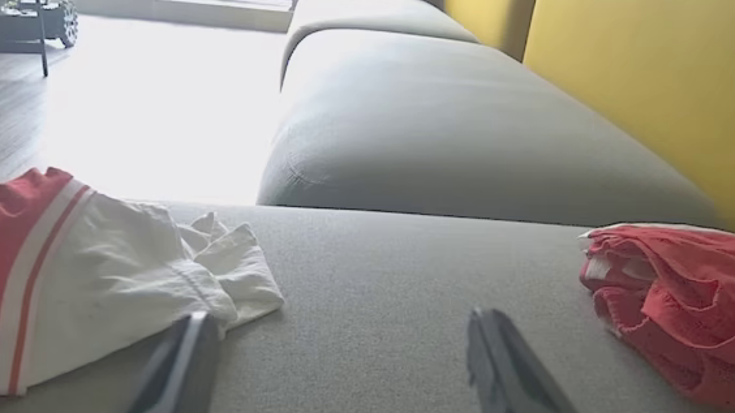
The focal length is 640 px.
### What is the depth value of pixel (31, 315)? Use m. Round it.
0.32m

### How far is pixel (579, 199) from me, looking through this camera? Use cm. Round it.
77cm

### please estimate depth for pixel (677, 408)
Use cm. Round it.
33cm

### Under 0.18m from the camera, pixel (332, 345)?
no

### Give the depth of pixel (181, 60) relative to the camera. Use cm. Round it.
293cm

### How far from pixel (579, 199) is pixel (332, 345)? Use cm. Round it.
51cm

